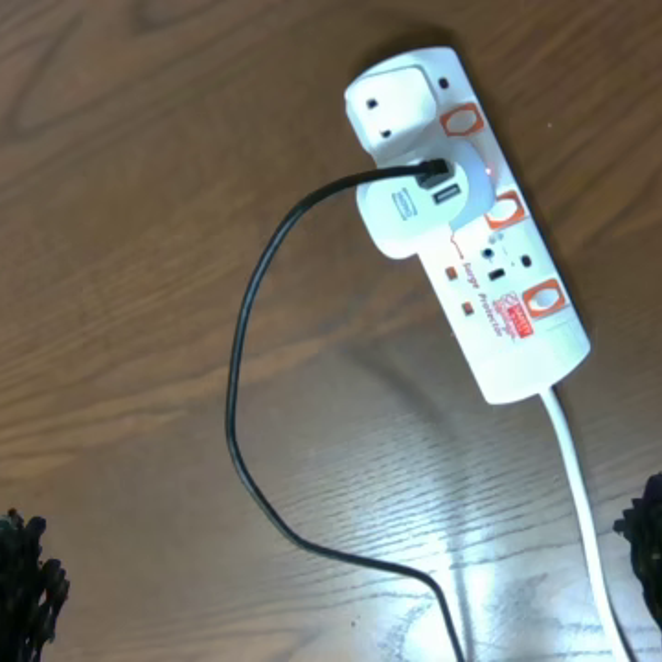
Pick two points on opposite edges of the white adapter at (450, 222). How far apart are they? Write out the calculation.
True size ≈ 20.4 cm
Edges: (376, 67), (532, 394)
Size in pixels = √((532 − 376)² + (394 − 67)²) = 362 px
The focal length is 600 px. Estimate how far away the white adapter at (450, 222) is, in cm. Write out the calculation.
Depth = focal length × true size / size in pixels = 600 × 20.4 / 362 = 33.8 cm
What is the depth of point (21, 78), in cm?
43.3
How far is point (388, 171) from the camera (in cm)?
30.6
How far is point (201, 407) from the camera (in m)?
0.429
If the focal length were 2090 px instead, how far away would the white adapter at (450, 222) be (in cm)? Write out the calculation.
Depth = focal length × true size / size in pixels = 2090 × 20.4 / 362 = 117.8 cm
